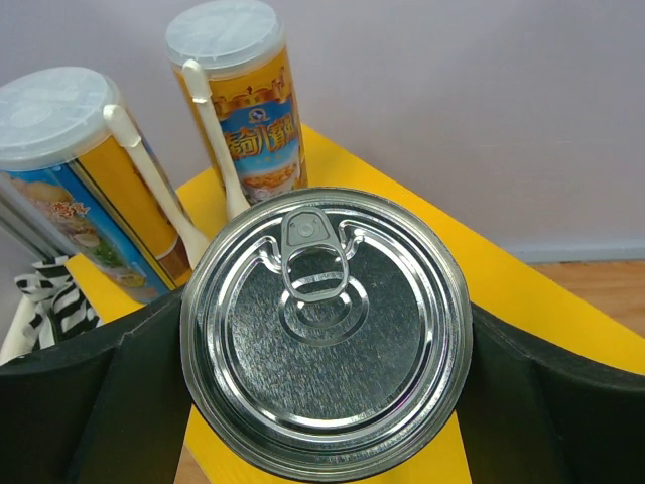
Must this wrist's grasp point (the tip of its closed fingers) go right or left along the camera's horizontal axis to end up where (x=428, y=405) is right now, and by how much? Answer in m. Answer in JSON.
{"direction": "right", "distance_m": 0.026}

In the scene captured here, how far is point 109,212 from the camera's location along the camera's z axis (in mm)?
201

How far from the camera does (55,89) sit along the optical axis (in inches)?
7.35

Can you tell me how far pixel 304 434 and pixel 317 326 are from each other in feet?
0.090

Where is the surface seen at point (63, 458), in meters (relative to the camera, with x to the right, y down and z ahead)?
(-0.046, 0.037, 0.068)

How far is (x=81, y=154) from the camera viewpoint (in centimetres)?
17.4

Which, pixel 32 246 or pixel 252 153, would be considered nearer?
pixel 252 153

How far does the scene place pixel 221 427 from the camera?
0.319 ft

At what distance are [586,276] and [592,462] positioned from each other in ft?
2.313

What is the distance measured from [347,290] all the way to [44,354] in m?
0.072

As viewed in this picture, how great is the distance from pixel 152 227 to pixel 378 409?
0.178 metres

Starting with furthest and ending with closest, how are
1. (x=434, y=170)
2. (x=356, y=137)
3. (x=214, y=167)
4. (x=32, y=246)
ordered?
1. (x=32, y=246)
2. (x=434, y=170)
3. (x=356, y=137)
4. (x=214, y=167)

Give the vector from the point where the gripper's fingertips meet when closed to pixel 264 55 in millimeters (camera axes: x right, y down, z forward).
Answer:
(-32, -117, 53)

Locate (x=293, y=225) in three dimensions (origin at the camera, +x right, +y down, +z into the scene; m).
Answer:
(-0.011, -0.006, 0.121)

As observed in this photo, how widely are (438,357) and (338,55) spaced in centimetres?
38.4

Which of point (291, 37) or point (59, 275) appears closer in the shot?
point (291, 37)

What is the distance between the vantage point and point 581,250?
686mm

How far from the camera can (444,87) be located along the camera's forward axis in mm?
440

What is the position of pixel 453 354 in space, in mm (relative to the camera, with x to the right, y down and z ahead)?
(33, 29, 105)

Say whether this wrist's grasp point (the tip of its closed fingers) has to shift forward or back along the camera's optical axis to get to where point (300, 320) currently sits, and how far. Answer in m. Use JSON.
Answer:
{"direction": "back", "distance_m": 0.040}

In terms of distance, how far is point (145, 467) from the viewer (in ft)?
0.307

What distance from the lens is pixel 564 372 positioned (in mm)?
72

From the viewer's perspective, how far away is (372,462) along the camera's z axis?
9.6cm

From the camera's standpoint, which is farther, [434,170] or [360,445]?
[434,170]

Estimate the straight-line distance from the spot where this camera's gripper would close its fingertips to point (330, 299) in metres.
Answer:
0.038

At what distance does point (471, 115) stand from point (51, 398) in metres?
0.495

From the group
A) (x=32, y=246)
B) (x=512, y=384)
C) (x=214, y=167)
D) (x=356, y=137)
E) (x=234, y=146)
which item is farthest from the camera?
(x=32, y=246)
